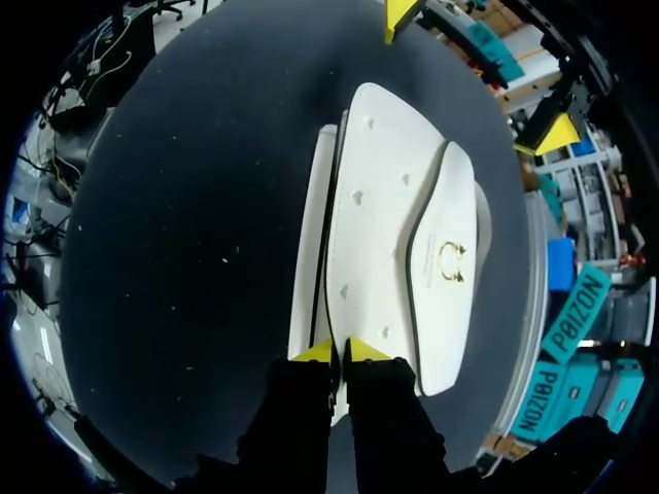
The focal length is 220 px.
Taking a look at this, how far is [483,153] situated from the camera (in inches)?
10.82

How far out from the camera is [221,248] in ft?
0.380

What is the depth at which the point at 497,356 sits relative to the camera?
270 millimetres

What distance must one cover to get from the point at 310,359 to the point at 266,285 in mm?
63

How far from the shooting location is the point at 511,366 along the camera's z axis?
31.4cm

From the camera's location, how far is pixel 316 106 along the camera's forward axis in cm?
14.8

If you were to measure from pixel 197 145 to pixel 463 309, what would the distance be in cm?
22.8

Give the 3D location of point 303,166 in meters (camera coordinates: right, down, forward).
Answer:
(-0.026, -0.063, 0.141)

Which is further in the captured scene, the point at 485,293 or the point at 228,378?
the point at 485,293

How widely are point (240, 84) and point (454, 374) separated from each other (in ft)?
0.973

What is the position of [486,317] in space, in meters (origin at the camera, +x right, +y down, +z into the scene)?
(0.198, 0.084, 0.242)

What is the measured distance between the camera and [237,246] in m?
0.120

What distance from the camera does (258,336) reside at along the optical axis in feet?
0.401

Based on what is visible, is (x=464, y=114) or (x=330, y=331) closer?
(x=330, y=331)

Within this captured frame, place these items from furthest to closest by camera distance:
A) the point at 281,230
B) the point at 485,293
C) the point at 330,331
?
the point at 485,293 > the point at 281,230 > the point at 330,331

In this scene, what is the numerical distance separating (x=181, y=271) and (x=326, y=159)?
0.123 metres

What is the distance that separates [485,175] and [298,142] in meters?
0.285

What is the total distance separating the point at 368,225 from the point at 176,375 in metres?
0.152

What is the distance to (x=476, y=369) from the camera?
23.4 centimetres

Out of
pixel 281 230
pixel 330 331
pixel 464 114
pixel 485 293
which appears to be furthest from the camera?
pixel 464 114

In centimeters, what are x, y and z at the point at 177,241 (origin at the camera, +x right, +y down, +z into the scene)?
(-9.7, -0.9, 10.3)

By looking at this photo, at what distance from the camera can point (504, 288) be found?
27.3cm

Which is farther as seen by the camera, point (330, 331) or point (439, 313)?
point (439, 313)
